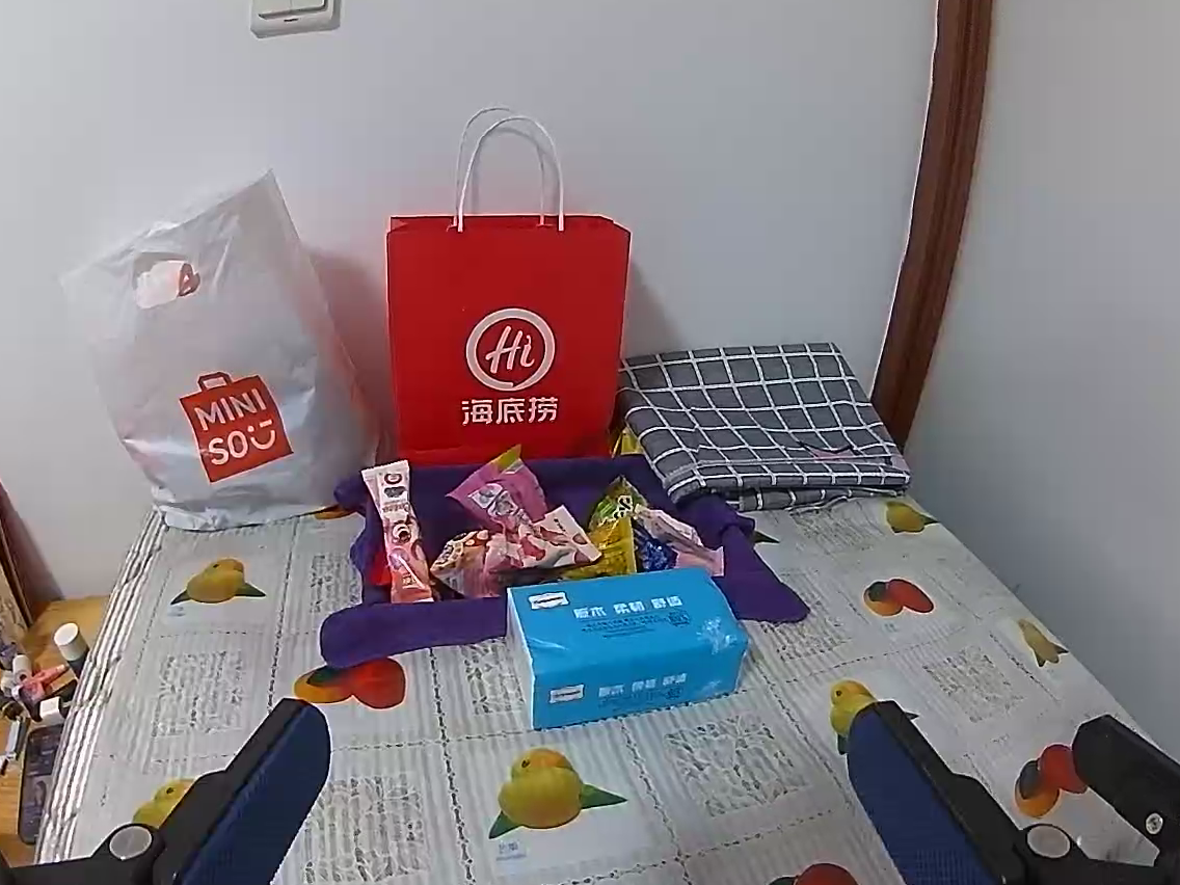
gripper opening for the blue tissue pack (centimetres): 10.0
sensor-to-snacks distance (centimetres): 50.4
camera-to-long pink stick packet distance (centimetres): 47.7
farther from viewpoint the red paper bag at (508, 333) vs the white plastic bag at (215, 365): red paper bag
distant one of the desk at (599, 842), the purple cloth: purple cloth
